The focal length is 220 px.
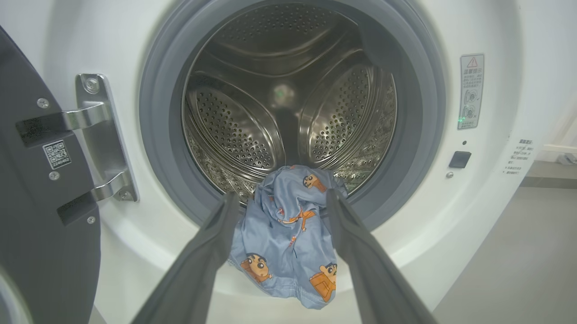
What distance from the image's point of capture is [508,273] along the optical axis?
0.639 metres

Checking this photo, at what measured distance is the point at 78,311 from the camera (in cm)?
19.4

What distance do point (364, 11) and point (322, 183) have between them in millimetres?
247

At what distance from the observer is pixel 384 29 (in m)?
0.195

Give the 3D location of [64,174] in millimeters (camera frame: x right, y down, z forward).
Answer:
(-180, 13, 171)

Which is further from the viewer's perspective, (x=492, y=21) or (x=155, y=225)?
(x=155, y=225)

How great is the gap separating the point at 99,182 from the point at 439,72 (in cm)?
35.4

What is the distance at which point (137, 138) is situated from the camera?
21.9 centimetres

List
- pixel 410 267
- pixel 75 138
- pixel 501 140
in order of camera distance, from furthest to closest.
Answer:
pixel 410 267 → pixel 501 140 → pixel 75 138

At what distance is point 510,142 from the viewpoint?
0.775 ft

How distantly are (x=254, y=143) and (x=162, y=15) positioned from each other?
0.417 meters

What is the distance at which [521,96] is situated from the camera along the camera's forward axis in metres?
0.213

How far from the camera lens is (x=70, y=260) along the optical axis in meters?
0.181

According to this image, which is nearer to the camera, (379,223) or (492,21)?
(492,21)

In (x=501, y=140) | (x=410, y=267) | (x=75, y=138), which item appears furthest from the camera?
(x=410, y=267)

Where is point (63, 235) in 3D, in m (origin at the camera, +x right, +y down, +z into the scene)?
(-0.185, 0.064, 0.174)

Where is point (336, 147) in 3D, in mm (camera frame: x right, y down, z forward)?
(135, -29, 601)

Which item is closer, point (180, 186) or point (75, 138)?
point (75, 138)

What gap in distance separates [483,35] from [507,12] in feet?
0.079

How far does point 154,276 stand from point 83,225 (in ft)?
0.433

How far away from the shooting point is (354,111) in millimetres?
555

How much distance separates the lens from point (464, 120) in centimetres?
24.1

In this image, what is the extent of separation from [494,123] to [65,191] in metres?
0.426
